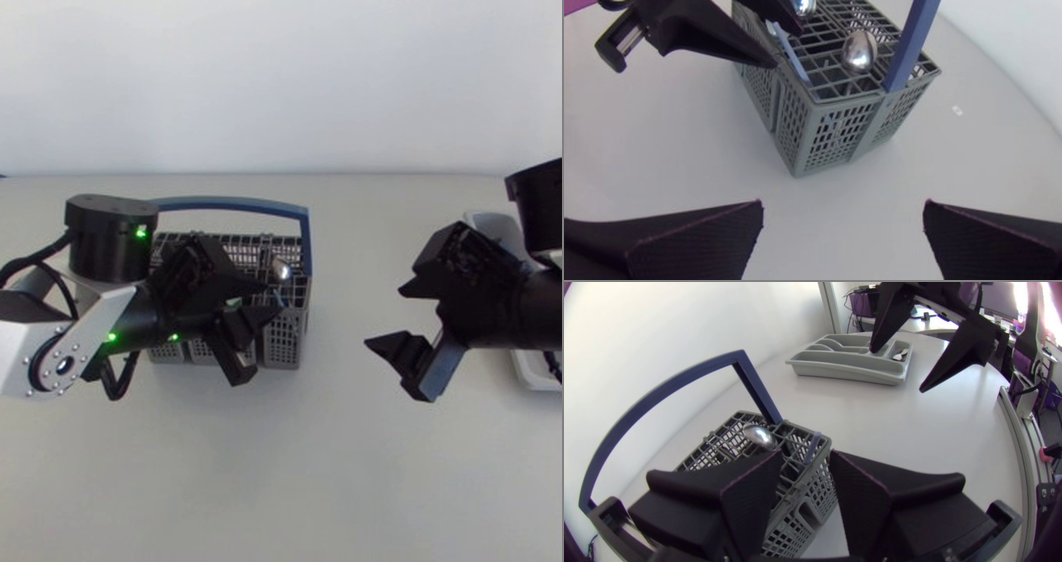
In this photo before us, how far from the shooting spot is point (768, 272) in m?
0.229

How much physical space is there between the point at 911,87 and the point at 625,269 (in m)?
0.231

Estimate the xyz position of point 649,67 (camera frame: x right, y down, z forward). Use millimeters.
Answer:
(-236, -100, 338)

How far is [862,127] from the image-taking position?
0.799ft

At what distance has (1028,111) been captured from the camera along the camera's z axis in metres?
0.459

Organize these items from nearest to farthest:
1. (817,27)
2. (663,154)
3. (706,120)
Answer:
(817,27)
(663,154)
(706,120)

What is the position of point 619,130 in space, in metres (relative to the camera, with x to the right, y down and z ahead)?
(-0.234, -0.011, 0.276)

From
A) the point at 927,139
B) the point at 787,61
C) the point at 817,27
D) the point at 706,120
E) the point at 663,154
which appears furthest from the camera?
the point at 927,139

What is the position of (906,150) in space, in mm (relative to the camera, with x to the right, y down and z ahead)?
(118, 14, 336)

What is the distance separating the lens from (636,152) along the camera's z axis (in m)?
0.267

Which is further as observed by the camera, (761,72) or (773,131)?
(773,131)

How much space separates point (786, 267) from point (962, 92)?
403 mm

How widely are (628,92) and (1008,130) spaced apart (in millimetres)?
603

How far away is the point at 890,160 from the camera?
12.70 inches

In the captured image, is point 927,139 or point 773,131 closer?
point 773,131

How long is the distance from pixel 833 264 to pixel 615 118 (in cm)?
30.4

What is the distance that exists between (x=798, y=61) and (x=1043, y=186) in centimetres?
44.3

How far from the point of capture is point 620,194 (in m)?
0.237

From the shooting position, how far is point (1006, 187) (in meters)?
0.330

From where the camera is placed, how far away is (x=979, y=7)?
0.526 m

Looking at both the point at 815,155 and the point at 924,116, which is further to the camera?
the point at 924,116

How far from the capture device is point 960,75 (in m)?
0.466
